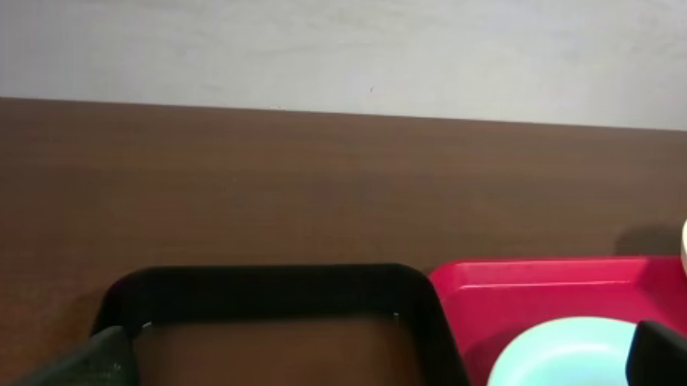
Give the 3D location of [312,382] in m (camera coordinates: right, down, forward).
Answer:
(-0.017, 0.107, 0.290)

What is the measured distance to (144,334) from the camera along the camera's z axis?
12.21 inches

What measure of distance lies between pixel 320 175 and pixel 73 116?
0.28 metres

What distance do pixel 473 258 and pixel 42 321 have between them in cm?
30.0

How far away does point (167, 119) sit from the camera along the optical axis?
568 millimetres

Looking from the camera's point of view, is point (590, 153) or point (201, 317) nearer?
point (201, 317)

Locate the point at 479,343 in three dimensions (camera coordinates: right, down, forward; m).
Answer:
(0.089, 0.099, 0.326)

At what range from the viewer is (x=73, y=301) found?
33.2cm

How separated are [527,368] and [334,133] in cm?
35.1

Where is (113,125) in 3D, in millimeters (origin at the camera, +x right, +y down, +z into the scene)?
(-241, -71, 545)

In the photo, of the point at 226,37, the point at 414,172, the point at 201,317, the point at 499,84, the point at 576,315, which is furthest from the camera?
the point at 499,84

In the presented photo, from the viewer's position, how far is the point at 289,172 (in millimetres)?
497

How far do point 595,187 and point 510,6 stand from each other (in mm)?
241

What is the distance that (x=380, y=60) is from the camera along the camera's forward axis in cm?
60.7

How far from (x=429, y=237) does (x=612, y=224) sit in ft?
0.63

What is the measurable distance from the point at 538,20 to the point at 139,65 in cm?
47.9

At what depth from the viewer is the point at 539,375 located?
0.30 meters

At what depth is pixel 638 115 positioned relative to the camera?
69.0 centimetres

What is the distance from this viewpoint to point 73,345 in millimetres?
303

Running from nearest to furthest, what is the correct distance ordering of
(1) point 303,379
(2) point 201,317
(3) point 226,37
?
(1) point 303,379 → (2) point 201,317 → (3) point 226,37

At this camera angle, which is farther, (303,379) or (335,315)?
(335,315)

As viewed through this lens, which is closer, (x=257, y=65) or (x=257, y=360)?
(x=257, y=360)

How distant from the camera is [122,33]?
56.1 cm
